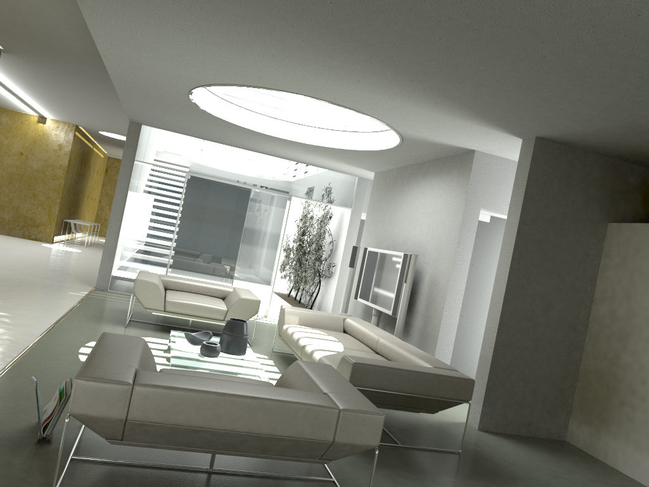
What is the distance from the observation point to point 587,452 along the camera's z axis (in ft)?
16.5

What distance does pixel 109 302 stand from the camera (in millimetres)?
7872

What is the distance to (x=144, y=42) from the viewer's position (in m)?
4.63

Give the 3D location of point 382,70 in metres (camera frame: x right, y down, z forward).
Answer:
(0.43, -1.28, 4.13)

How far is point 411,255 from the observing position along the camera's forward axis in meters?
6.32

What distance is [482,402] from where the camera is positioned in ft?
16.6

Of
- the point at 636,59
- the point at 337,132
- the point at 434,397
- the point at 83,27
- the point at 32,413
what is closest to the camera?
the point at 636,59

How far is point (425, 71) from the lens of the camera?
3995 millimetres

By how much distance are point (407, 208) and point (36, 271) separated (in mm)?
6352

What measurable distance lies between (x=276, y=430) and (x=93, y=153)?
61.0 feet

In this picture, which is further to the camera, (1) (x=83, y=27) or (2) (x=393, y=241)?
(2) (x=393, y=241)

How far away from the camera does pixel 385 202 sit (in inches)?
330

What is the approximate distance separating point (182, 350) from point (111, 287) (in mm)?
4510

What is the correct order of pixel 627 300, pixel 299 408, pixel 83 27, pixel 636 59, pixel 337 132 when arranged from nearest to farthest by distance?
pixel 299 408 → pixel 636 59 → pixel 627 300 → pixel 83 27 → pixel 337 132

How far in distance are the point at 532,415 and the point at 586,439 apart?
49 centimetres

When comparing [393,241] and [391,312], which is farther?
[393,241]

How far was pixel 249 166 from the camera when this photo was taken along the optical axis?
9423mm

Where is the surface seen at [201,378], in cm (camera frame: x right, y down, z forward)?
(-60, 66, 276)

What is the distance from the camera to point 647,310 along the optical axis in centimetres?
471

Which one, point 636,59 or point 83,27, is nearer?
point 636,59

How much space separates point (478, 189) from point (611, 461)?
9.49ft

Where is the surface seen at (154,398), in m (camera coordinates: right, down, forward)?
(-0.76, 0.69, 2.52)

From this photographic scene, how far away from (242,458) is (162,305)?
3.45 m
